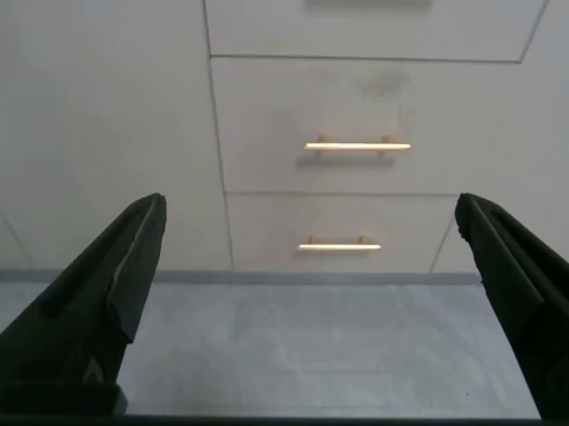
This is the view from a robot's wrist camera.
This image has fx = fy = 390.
Q: Tell me the distance from the camera to the bottom drawer handle at 340,246. A rough figure will do.
A: It's roughly 77 cm from the lens.
Q: Of the surface at 381,347 and the surface at 244,102, which is a longer way from the camera?
A: The more distant is the surface at 381,347.
Q: is the surface at 267,247 more distant from the lens than the surface at 538,123
Write 1 for yes and 0 for no.
A: 1
Q: Give the depth of the surface at 219,367 relative to the camera. A rough figure will do.
A: About 71 cm from the camera.
Q: Find the distance between the surface at 563,27 and the bottom drawer handle at 340,246. A rough figure will do.
A: Estimated: 48 cm.
Q: Find the distance between the surface at 563,27 and the camera. A rough figure will do.
A: I'd estimate 49 cm.
Q: Looking at this photo, what's the depth of the surface at 389,115? A rough figure will do.
A: About 57 cm.
